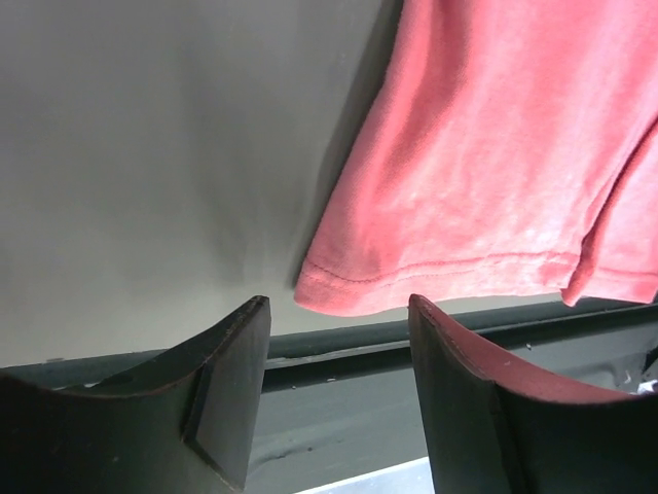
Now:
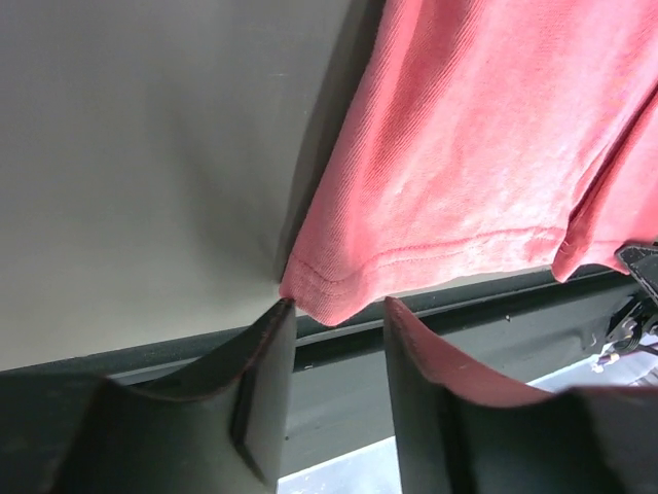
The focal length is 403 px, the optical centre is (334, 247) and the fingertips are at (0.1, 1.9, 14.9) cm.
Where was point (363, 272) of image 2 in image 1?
[380, 282]
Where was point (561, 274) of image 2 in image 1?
[569, 297]
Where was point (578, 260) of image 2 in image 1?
[584, 284]
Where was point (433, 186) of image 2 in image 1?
[444, 206]
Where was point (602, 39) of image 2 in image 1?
[596, 80]
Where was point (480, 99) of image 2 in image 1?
[484, 131]
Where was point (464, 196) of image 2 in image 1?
[474, 216]
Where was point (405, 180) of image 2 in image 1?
[416, 198]
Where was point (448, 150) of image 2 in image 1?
[457, 175]
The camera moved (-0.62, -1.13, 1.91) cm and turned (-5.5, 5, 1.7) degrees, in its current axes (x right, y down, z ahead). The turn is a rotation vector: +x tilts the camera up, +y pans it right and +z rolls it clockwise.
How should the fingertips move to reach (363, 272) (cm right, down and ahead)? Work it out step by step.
In image 1: (380, 282)
Lens distortion: small
Corrected for the turn = (380, 282) rotated by (5.5, -5, -1.7) degrees = (345, 242)
Parallax in y = 242 − 272 = -30 px
Pixels from centre = 242 − 247 = -5 px
Depth = (focal length × move down − pixels from centre × move ahead) ÷ parallax = (403 × (-1.13) − (-5) × 1.91) ÷ (-30) = (-455.39 − (-9.55)) ÷ (-30) = -445.84 ÷ (-30) = 14.9 cm
Right of the camera = (x − centre x) × depth ÷ focal length = (363 − 334) × 14.9 ÷ 403 = 1.1 cm
Down from the camera = (y − centre y) × depth ÷ focal length = (272 − 247) × 14.9 ÷ 403 = 0.9 cm
Offset = (right, down, depth) − fingertips = (1.1, 0.9, 14.9) − (0.1, 1.9, 14.9) = (1.0, -1.0, 0.0) cm
Is that point where the fingertips would close? maybe
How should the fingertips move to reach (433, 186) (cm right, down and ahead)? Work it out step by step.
In image 1: (444, 206)
Lens distortion: small
Corrected for the turn = (444, 206) rotated by (5.5, -5, -1.7) degrees = (406, 165)
Parallax in x = 406 − 433 = -27 px
Pixels from centre = 406 − 334 = 72 px
Depth = (focal length × move right − pixels from centre × move ahead) ÷ parallax = (403 × (-0.62) − 72 × 1.91) ÷ (-27) = (-249.86 − 137.52) ÷ (-27) = -387.38 ÷ (-27) = 14.3 cm
Right of the camera = (x − centre x) × depth ÷ focal length = (433 − 334) × 14.3 ÷ 403 = 3.5 cm
Down from the camera = (y − centre y) × depth ÷ focal length = (186 − 247) × 14.3 ÷ 403 = -2.2 cm
Offset = (right, down, depth) − fingertips = (3.5, -2.2, 14.3) − (0.1, 1.9, 14.9) = (3.4, -4.1, -0.6) cm
Is that point where the fingertips would close? no
